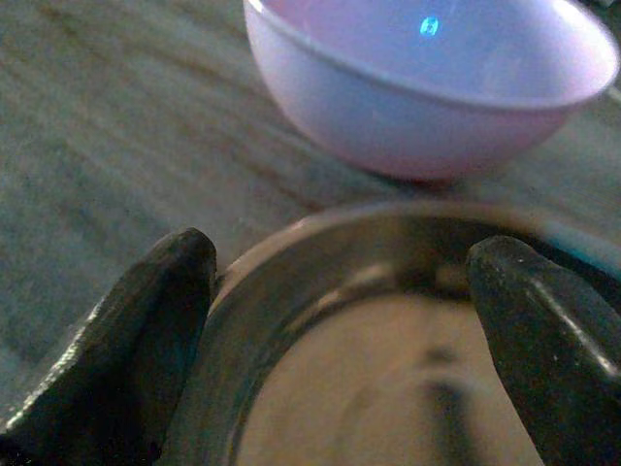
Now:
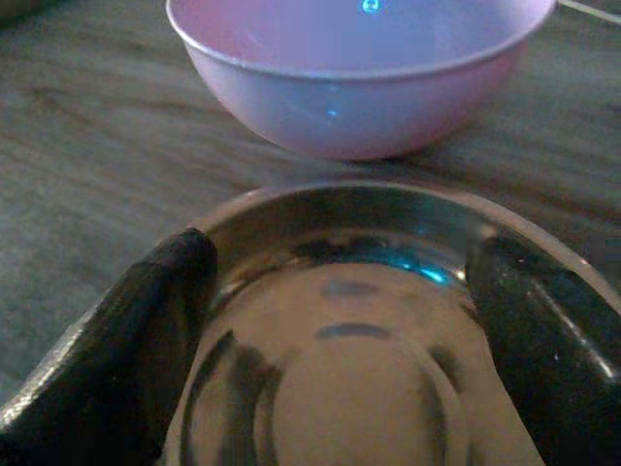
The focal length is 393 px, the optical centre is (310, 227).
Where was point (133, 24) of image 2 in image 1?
out of view
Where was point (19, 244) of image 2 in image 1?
[6, 169]
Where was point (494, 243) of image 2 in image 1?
on the gripper
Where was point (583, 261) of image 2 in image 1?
hidden
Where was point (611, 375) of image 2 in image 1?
on the gripper
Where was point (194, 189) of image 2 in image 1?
[209, 160]
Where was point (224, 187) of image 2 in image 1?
[241, 166]
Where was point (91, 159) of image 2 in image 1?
[103, 100]
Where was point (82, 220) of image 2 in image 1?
[82, 162]
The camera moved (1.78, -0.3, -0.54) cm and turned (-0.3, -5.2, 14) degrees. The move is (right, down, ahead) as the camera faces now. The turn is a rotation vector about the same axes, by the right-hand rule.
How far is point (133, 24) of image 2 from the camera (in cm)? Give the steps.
Match in image 1: out of view, so can't triangulate
Estimated depth ~ 28.7 cm
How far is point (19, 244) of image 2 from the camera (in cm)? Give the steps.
Match in image 1: (6, 169)
Lens distortion: small
With the camera's turn undone = (6, 169) rotated by (0.3, 5.2, -14) degrees = (54, 237)
Parallax in x = 54 - 19 = 35 px
Pixels from centre = 54 - 310 = -256 px
Depth = (focal length * move right - pixels from centre * move ahead) / parallax = (393 * 1.78 - (-256) * (-0.54)) / 35 = (699.54 - 138.24) / 35 = 561.3 / 35 = 16.0 cm
